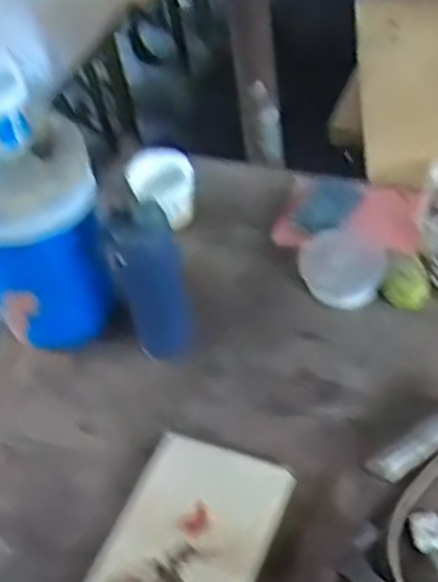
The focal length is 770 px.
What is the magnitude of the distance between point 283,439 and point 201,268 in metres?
0.34

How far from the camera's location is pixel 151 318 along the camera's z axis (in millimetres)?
945

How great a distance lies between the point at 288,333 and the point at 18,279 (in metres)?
0.36

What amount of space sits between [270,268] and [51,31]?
69.10 inches

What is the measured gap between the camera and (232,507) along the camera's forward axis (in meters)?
0.82

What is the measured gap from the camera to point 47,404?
959 millimetres

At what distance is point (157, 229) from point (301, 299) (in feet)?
0.87

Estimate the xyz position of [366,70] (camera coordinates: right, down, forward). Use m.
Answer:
(0.201, -0.295, 1.083)

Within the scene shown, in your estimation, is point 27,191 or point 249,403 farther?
point 249,403

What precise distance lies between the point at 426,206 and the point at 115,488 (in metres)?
0.59

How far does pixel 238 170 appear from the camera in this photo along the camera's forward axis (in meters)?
1.19

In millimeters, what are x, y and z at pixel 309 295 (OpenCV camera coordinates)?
(125, 7, 1067)

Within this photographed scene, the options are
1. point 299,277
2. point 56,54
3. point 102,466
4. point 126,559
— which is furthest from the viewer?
point 56,54

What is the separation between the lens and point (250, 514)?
2.679 ft

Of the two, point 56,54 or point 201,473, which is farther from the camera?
point 56,54

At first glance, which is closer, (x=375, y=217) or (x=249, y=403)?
(x=249, y=403)

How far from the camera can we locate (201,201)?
3.852ft

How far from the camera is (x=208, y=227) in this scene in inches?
45.95

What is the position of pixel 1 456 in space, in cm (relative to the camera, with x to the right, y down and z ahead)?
(-25.9, 19.8, 91.5)

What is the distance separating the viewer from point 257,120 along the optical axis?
1.23 metres

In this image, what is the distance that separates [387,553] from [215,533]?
0.18m

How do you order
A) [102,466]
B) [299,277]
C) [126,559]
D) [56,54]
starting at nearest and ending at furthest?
[126,559], [102,466], [299,277], [56,54]

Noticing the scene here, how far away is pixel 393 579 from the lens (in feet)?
2.47
